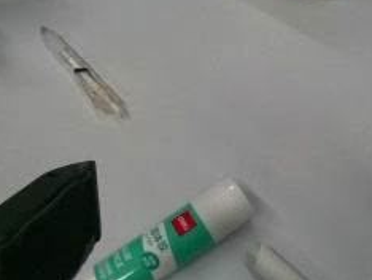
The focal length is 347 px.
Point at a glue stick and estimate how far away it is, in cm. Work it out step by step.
Position in the image: (162, 248)
Opposite edges: (147, 232), (172, 271)
Size in pixels = √((172 - 147)² + (271 - 232)²) = 46 px
Physical size ≈ 2.3 cm
Depth = focal length × physical size / size in pixels = 347 × 2.3 / 46 = 17.3 cm
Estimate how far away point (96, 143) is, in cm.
24.0
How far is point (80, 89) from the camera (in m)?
0.274
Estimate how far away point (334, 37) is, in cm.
26.3
